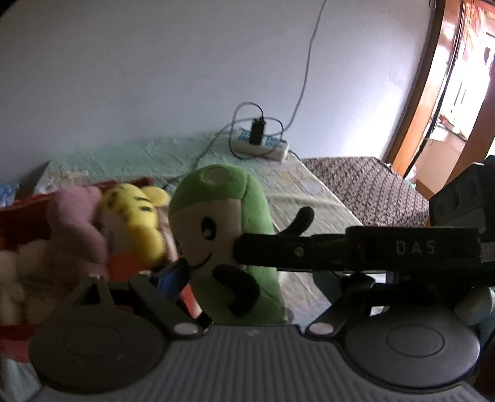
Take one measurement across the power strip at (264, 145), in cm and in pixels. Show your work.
Physical size ≈ 16.3 cm
Edges: (232, 138), (287, 151)
Apparent size = √((287 - 232)² + (151 - 138)²) = 57 px
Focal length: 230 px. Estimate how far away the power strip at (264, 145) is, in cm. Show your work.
Depth = focal length × physical size / apparent size = 230 × 16.3 / 57 = 65.8 cm
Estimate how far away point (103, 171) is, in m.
0.477
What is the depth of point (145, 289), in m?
0.079
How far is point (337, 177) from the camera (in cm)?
91.0
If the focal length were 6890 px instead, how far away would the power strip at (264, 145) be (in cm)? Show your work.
Depth = focal length × physical size / apparent size = 6890 × 16.3 / 57 = 1970.3 cm
